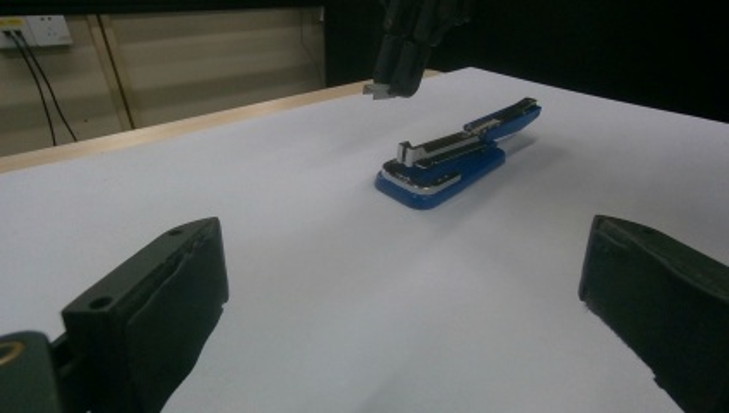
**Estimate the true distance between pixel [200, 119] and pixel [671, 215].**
The distance is about 45.8 centimeters.

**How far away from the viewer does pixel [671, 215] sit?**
Somewhere near 29.2 centimeters.

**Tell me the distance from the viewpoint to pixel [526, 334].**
It's 18.8 centimeters away.

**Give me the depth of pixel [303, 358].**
About 17.1 centimeters.

